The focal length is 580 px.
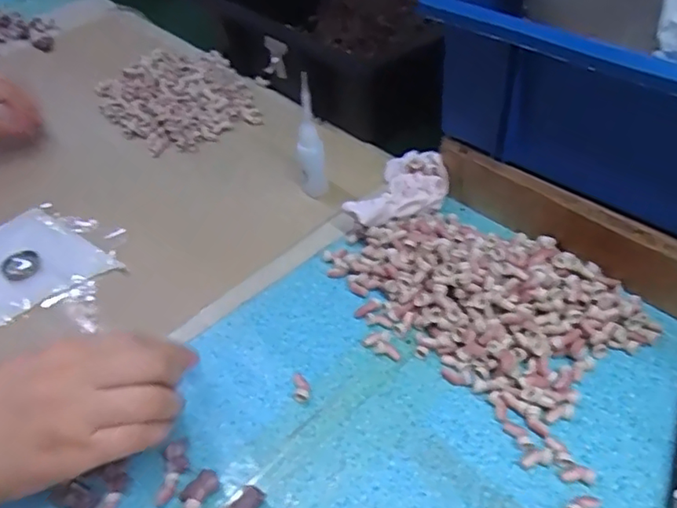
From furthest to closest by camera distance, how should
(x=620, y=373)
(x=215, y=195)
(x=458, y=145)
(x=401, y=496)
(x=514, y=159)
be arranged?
(x=215, y=195) > (x=458, y=145) > (x=514, y=159) > (x=620, y=373) > (x=401, y=496)

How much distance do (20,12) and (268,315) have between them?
0.67 metres

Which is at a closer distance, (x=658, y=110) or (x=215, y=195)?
(x=658, y=110)

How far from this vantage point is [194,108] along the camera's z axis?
59.6 cm

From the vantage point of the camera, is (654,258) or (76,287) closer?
(654,258)

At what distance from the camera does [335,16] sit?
2.469ft

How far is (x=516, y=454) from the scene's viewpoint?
344 mm

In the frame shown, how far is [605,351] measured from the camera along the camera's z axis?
1.269 feet

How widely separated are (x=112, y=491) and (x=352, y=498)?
138 millimetres

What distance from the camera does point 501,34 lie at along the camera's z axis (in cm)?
37.2

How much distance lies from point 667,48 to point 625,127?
4.9 cm

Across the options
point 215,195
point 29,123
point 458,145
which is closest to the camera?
point 458,145

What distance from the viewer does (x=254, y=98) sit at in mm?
638

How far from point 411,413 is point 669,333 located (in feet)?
0.62

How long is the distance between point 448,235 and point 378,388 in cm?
14.0

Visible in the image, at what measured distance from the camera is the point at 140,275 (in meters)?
0.47

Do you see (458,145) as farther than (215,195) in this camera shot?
No

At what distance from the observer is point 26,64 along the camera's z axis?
0.71 metres

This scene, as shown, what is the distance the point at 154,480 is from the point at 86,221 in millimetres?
258

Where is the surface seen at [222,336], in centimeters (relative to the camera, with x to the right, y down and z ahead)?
(-8.4, 5.9, 41.6)

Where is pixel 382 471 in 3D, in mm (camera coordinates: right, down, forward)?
(26, 129, 342)

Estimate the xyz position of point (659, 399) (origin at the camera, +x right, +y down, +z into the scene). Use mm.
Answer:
(203, 92, 365)

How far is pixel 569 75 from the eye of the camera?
35.5 centimetres
